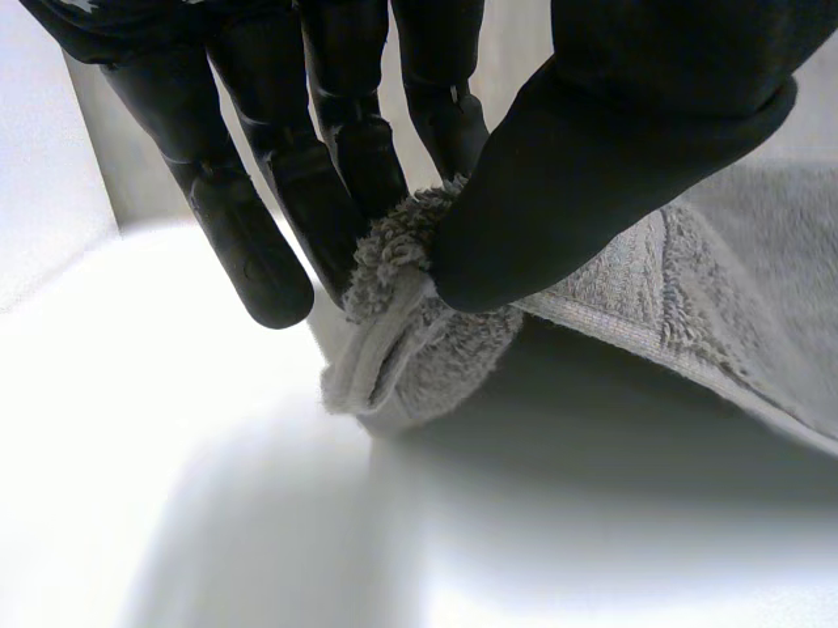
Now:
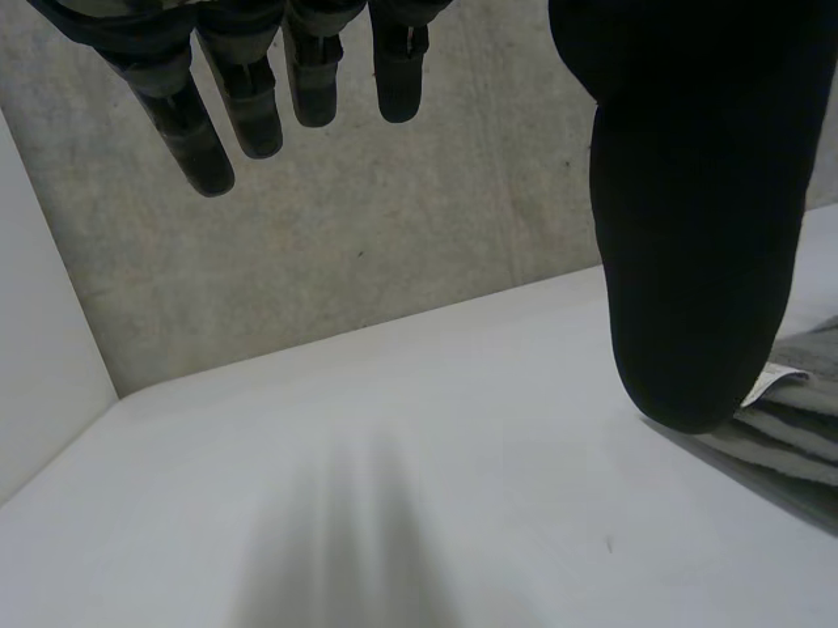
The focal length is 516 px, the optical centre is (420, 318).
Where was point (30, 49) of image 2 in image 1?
out of view
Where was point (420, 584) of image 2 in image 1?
out of view
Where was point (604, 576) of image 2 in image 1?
out of view
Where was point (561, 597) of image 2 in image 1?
out of view
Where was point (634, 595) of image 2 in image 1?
out of view
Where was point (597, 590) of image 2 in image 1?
out of view
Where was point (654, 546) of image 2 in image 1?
out of view
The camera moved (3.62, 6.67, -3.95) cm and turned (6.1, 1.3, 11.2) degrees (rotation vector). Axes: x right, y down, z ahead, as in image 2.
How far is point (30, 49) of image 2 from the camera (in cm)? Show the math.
Same point in image 1: out of view, so can't triangulate
Depth ≈ 58.3 cm
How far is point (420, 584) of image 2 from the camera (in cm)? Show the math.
Same point in image 1: out of view, so can't triangulate
Depth ≈ 21.9 cm
